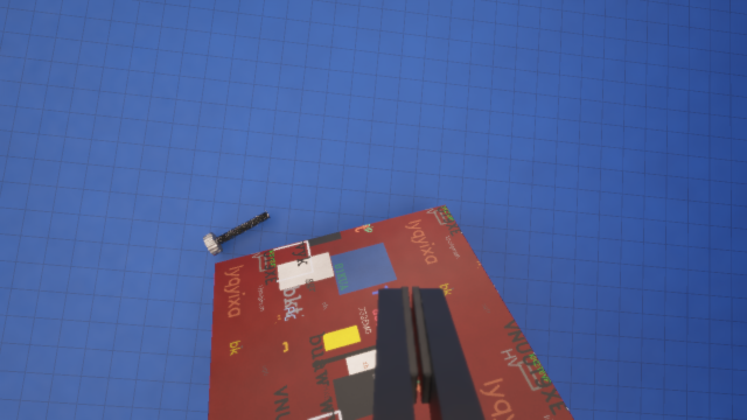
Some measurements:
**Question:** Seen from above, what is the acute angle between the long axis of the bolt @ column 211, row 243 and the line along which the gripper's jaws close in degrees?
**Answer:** 29

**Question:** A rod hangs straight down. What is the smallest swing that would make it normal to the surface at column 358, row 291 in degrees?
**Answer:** 45

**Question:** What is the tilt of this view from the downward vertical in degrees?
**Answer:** 8

